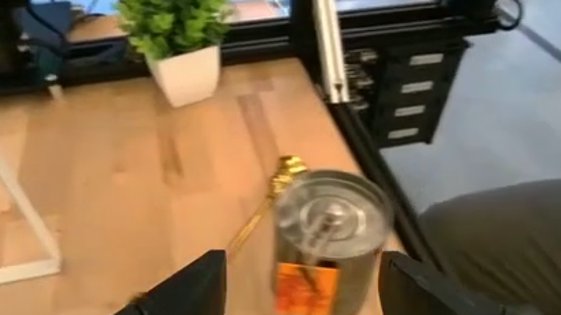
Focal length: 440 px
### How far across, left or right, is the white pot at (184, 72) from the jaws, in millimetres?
left 93

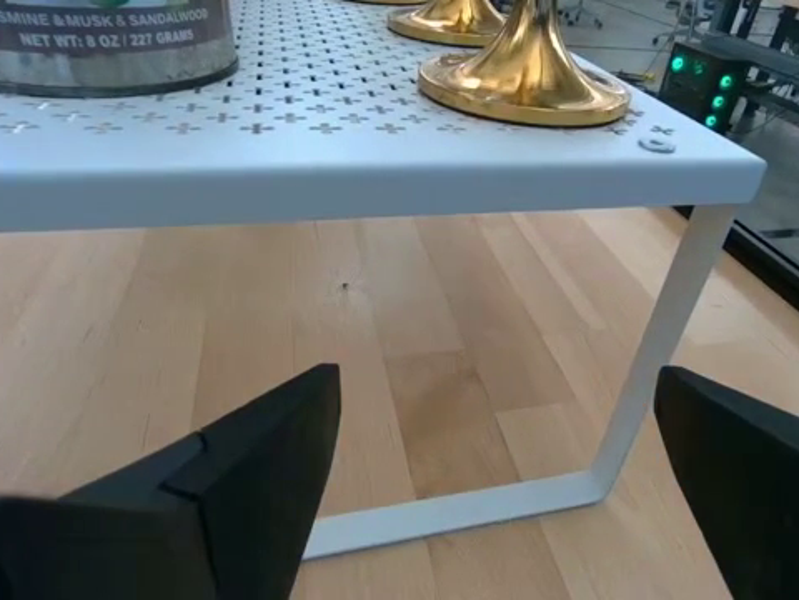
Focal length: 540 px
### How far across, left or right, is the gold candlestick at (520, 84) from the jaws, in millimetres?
right 8

